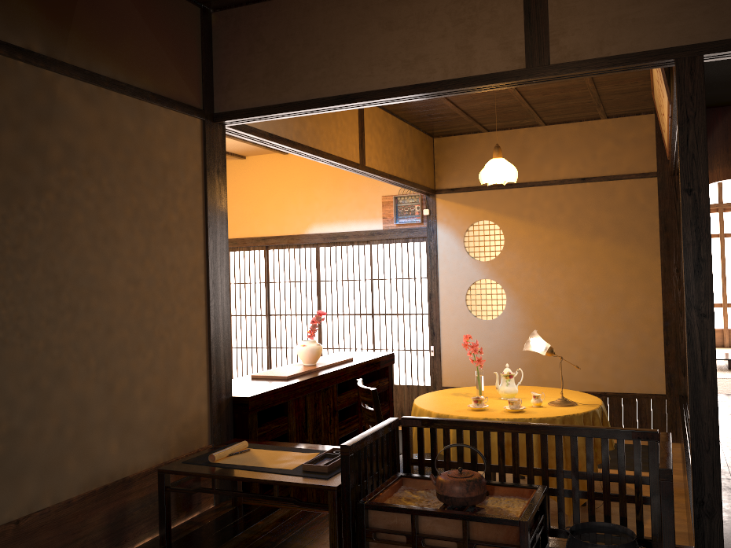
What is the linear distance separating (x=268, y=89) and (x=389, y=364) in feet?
9.05

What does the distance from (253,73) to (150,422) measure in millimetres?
1813

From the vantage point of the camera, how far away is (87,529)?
2837 millimetres

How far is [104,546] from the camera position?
9.57 ft

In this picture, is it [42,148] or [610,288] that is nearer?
[42,148]

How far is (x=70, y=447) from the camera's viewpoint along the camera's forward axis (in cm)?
278

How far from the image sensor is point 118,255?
3047mm

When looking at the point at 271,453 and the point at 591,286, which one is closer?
the point at 271,453

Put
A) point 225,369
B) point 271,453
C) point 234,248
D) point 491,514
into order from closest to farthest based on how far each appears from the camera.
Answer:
point 491,514 < point 271,453 < point 225,369 < point 234,248

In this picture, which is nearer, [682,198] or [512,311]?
[682,198]

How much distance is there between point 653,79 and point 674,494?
2.95 m

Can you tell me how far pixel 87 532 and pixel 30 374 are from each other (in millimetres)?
717

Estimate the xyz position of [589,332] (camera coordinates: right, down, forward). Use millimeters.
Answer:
(2142, 564, 6677)

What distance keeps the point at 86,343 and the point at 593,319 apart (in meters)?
5.05

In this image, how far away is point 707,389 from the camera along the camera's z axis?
277 cm

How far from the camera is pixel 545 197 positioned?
6.83m

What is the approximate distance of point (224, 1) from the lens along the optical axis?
3.59m

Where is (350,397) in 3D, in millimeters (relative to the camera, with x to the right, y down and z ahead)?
(-104, 881, 4992)

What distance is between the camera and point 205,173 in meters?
3.63

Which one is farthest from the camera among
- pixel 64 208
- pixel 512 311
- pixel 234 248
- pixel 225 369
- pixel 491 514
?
pixel 234 248

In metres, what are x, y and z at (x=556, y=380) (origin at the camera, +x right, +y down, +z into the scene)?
(1.86, 1.04, 6.80)

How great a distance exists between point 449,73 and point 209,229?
57.3 inches

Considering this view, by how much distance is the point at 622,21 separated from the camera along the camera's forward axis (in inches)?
114
